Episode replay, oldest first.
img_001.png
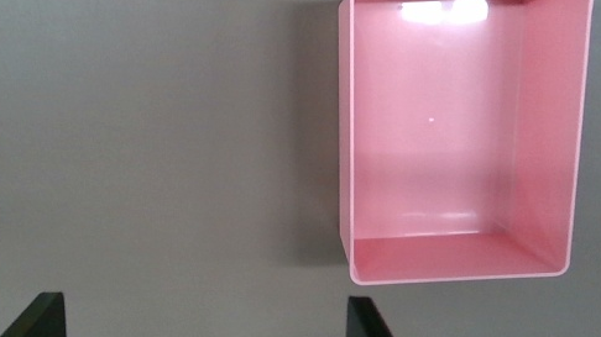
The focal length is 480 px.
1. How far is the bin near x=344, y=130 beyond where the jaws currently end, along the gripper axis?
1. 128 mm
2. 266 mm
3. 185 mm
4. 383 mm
4. 383 mm
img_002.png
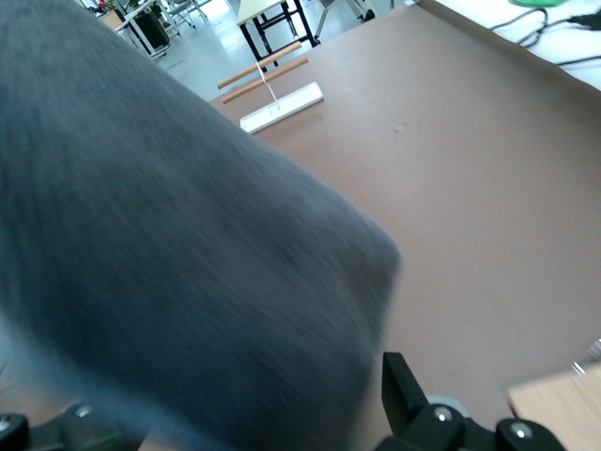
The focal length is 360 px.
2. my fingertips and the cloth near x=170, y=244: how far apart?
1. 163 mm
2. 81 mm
2. 81 mm
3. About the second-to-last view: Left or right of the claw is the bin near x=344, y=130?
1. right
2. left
1. right
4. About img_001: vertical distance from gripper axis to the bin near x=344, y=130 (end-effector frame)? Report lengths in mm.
17 mm up.
